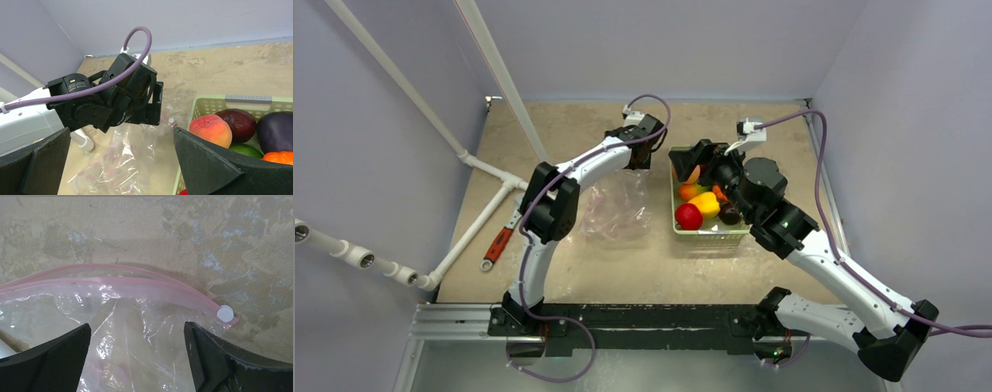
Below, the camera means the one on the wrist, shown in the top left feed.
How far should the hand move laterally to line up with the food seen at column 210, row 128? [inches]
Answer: Right by 6.4 in
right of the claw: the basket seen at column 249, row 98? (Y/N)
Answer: Y
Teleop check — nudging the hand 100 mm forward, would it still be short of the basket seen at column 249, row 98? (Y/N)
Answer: Y
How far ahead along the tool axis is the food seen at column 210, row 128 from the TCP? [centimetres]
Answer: Roughly 10.1 cm
